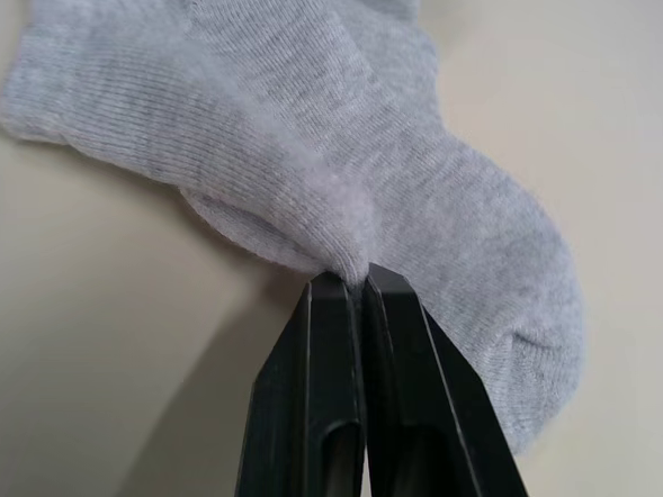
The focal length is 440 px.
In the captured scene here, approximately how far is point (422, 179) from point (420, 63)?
0.147 ft

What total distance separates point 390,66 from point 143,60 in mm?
64

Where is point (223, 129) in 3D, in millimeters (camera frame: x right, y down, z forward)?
(-22, -24, 89)

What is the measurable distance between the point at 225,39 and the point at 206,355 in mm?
73

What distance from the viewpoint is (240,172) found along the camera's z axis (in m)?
0.087

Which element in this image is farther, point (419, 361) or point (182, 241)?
point (182, 241)

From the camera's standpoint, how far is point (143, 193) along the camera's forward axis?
0.096 meters

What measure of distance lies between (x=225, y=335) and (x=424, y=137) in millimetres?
68

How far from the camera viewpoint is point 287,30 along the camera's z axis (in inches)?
4.10

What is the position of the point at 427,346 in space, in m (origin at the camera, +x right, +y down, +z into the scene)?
(0.015, 0.015, 0.067)

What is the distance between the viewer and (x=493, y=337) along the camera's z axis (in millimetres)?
97

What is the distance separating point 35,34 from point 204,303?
69 millimetres

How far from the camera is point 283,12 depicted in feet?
0.342

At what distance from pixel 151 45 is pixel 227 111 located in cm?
2.4

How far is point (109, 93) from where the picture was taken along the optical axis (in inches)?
3.59

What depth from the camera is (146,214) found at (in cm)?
9.6

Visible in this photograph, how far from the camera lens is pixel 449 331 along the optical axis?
0.097m

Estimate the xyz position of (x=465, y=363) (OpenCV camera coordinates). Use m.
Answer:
(0.020, 0.018, 0.067)

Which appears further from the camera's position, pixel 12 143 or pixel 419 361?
pixel 12 143

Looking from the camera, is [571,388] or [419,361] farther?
[571,388]

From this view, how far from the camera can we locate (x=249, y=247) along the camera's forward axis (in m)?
0.096
